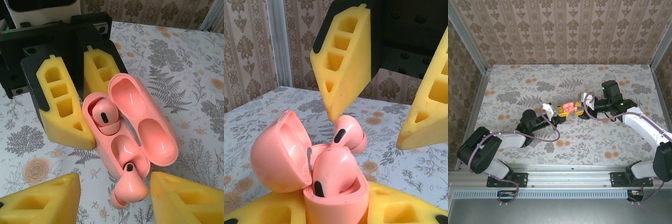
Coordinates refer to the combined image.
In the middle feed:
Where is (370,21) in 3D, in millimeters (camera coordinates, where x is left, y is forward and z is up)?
(-20, 130, 54)

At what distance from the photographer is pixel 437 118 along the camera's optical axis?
0.319 feet

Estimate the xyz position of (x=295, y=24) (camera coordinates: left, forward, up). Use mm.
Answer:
(139, 751, 302)

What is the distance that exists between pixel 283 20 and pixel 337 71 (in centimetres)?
72.3

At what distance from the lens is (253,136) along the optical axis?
50.5 centimetres

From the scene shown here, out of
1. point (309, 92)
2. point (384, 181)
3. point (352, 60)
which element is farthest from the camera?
point (309, 92)

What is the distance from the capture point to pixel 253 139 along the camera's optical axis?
495 mm

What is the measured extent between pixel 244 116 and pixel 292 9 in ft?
1.292

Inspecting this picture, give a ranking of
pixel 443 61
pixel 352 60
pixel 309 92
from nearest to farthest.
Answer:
1. pixel 443 61
2. pixel 352 60
3. pixel 309 92

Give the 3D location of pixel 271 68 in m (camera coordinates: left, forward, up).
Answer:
(0.235, 0.801, 0.160)

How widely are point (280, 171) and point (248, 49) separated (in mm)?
703

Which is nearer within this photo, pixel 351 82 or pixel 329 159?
pixel 329 159

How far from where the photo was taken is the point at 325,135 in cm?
50.3

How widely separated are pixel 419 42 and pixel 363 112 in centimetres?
45.7

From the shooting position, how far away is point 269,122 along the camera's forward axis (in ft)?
1.842

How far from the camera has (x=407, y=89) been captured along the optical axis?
68.1 cm

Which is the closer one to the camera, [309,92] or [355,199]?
[355,199]

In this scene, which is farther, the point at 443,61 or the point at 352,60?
the point at 352,60

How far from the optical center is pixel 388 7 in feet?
0.459

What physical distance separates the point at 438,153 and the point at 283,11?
64.8cm

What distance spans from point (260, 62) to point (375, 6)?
0.684m

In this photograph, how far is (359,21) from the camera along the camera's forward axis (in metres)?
0.124

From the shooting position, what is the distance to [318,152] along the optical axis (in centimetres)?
8.5
